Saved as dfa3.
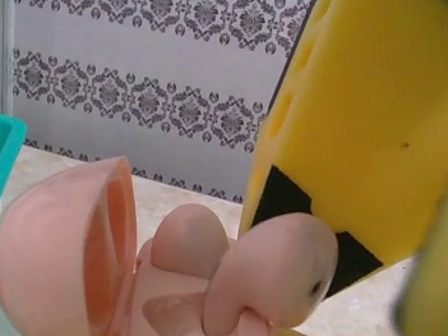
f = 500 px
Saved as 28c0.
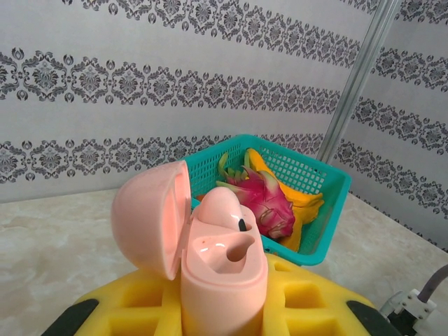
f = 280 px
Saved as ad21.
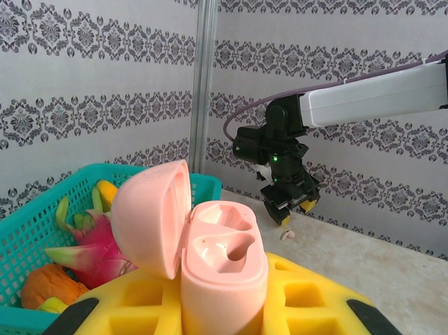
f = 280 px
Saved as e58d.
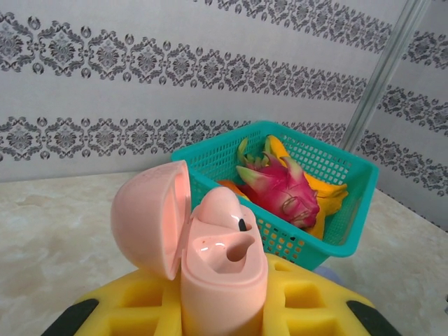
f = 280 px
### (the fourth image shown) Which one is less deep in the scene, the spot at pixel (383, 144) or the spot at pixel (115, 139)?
the spot at pixel (115, 139)

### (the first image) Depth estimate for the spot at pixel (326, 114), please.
about 8.2 cm

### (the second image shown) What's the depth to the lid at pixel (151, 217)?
about 6.0 cm

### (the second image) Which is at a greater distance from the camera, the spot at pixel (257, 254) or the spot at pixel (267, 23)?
the spot at pixel (267, 23)

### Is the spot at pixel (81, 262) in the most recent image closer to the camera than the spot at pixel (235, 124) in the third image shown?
yes

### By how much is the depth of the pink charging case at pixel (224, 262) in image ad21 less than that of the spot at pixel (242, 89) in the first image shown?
58.0 cm

